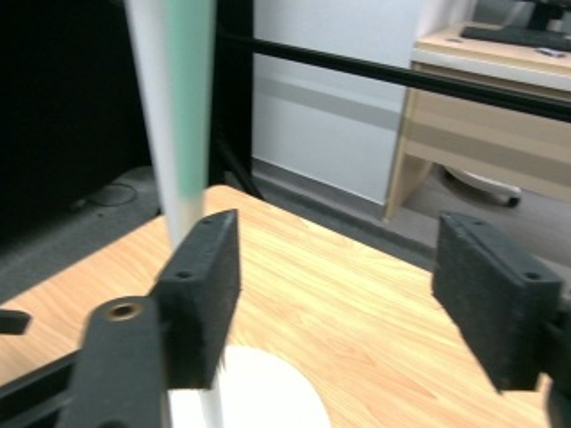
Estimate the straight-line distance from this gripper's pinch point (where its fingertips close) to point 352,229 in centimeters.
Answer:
150.3

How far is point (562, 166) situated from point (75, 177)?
1728 mm

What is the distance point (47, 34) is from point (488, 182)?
1.818 meters

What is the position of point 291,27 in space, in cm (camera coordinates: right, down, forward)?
(2.6, -73.8, 152.8)

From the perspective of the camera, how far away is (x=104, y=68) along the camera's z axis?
1.461 m

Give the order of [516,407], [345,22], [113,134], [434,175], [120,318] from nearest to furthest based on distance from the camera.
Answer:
1. [120,318]
2. [516,407]
3. [345,22]
4. [113,134]
5. [434,175]

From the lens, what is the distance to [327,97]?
157.0 cm

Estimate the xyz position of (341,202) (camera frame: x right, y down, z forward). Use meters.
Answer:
(0.254, -0.052, 1.731)

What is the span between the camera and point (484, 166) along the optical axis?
4.409 feet

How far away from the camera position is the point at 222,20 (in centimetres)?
141.7

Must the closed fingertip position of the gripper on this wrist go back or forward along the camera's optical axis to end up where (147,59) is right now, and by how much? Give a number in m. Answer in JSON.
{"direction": "forward", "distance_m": 0.042}

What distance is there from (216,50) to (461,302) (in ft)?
5.016

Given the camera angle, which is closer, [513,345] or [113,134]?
[513,345]

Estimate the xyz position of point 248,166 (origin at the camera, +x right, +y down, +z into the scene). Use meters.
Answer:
(-0.161, -0.211, 1.739)

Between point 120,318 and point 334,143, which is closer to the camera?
point 120,318

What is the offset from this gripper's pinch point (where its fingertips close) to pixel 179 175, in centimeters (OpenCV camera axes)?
(-6.1, -2.6, 6.3)

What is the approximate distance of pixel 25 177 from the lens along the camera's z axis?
1.381 m

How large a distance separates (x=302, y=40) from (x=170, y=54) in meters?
1.516

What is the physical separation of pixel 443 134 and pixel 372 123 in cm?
27.3

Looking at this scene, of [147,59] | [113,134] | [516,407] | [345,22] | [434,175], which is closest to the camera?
[147,59]

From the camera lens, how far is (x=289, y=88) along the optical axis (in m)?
1.652

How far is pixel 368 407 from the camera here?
38.6 cm

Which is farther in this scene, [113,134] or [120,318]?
[113,134]

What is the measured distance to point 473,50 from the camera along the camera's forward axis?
120.0 cm

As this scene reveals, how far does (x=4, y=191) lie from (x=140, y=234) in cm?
103.2

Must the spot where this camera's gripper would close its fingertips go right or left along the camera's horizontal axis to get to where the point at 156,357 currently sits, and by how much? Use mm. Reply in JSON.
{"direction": "left", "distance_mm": 33}

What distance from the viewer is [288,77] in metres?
1.637
